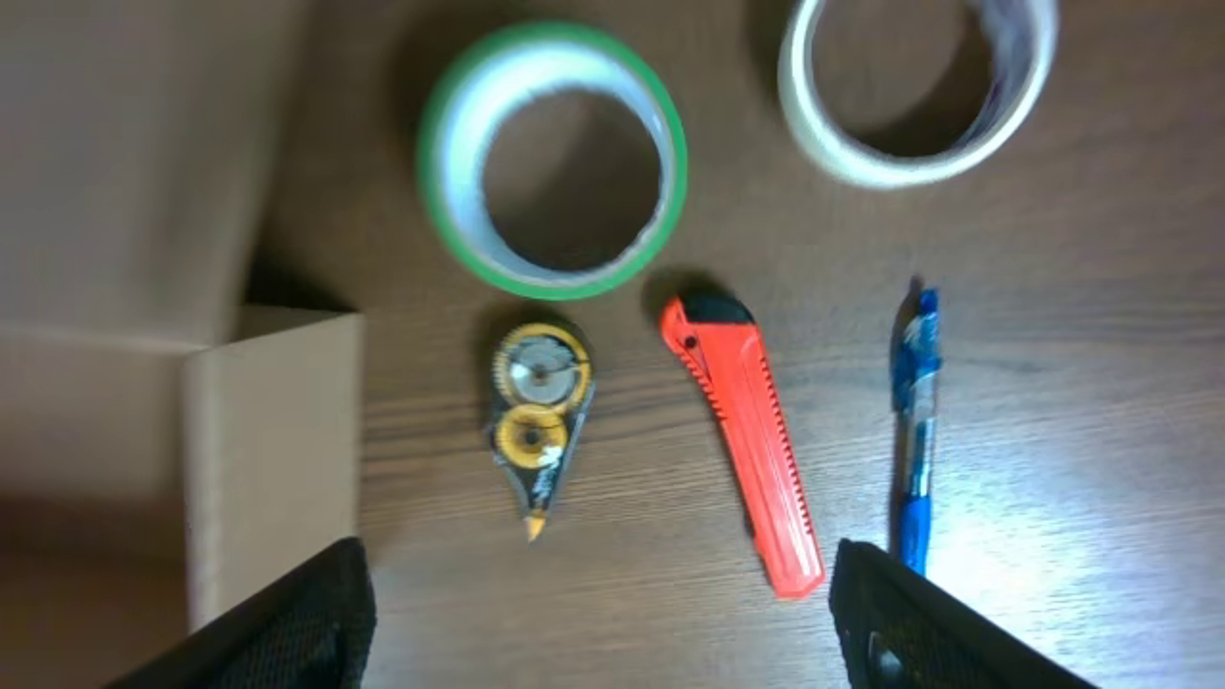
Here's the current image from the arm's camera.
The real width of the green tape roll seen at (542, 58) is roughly 9.2 cm.
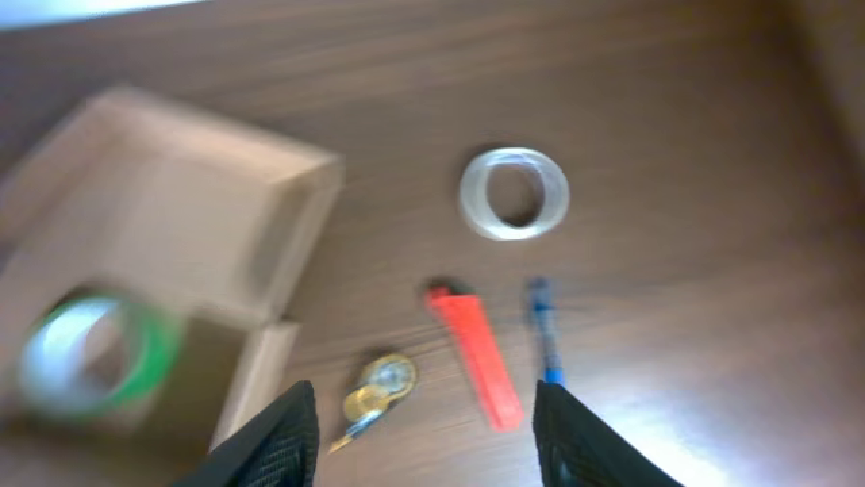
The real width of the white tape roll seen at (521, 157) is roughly 10.8 cm.
